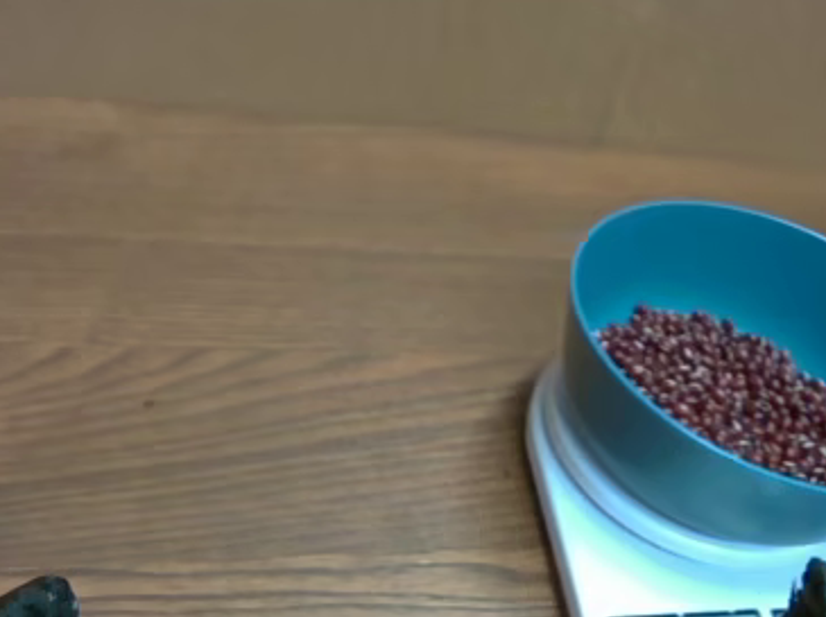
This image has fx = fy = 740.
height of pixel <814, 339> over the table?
63 millimeters
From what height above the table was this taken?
270 millimeters
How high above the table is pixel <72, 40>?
42 millimeters
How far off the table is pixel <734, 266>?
79 millimeters
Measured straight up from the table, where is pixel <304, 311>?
0 millimeters
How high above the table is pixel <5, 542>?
0 millimeters
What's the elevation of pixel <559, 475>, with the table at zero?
24 millimeters
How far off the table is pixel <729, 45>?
91 millimeters
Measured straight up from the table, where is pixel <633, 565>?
23 millimeters
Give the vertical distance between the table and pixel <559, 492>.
23 millimeters
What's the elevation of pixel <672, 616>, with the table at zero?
20 millimeters
